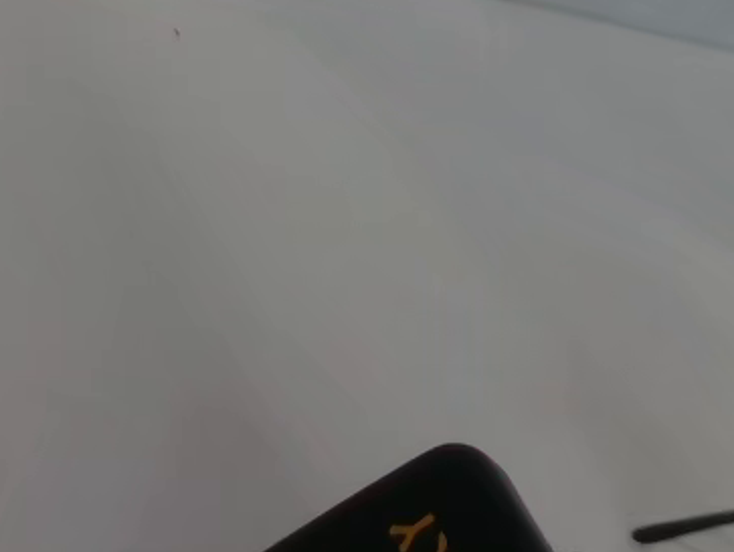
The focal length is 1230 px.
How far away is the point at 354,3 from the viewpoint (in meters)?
0.543

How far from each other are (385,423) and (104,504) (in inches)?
3.98

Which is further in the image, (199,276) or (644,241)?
(644,241)

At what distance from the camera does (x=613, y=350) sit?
0.458 m

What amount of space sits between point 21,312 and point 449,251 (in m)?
0.184

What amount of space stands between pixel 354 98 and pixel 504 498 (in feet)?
0.916

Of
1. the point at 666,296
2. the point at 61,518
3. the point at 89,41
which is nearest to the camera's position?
the point at 61,518

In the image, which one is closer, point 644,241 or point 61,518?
point 61,518

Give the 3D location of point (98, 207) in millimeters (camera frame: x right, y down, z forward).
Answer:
(-74, -19, 337)

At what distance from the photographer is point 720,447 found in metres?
0.455

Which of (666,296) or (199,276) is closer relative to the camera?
(199,276)

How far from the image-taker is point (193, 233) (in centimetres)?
35.5

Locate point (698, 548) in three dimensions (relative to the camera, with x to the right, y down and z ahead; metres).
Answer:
(0.103, 0.085, 0.398)

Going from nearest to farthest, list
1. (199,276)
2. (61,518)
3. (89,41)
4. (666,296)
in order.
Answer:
(61,518), (199,276), (89,41), (666,296)

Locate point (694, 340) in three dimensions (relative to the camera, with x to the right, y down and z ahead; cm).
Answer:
(12.9, 2.6, 50.3)

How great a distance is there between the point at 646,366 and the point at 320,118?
0.493 ft

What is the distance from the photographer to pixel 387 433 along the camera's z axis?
0.344m

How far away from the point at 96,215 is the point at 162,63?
9.5cm

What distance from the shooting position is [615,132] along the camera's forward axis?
61.8 cm

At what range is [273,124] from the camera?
0.426m

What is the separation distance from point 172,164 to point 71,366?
0.331ft

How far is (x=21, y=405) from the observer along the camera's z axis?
272mm

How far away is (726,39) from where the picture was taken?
84.0 centimetres
